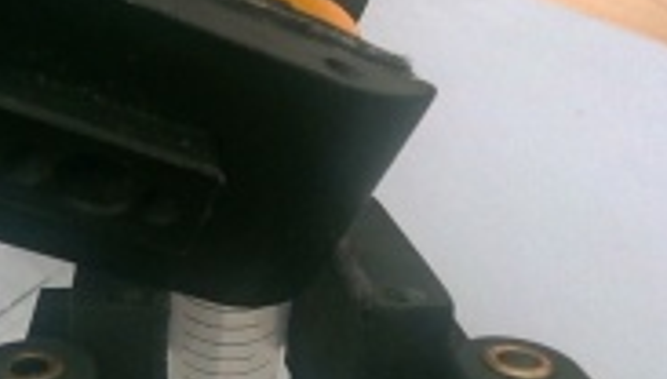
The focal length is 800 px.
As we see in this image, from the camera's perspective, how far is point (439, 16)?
1.251 feet

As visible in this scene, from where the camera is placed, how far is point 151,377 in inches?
3.02

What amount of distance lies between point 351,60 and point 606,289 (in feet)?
0.661

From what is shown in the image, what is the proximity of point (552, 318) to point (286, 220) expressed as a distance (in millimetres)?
183

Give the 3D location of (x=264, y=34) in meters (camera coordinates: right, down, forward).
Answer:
(-0.007, -0.016, 0.081)

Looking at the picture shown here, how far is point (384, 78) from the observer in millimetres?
87

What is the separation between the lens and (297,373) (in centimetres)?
9.6

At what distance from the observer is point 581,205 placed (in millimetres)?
295

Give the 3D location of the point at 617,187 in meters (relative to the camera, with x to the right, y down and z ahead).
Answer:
(0.097, 0.000, 0.305)

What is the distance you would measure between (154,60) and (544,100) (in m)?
0.282

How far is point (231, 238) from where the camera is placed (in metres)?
0.088

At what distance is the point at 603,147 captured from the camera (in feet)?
1.053

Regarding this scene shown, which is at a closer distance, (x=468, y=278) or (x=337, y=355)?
(x=337, y=355)

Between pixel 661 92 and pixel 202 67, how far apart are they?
1.018ft

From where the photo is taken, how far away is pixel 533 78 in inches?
13.81

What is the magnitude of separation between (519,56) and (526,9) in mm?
42

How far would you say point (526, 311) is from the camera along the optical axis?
255mm

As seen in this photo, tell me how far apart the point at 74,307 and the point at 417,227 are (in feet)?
0.682

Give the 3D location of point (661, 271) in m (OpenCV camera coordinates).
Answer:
(0.102, 0.027, 0.276)

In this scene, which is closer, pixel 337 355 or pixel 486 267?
pixel 337 355
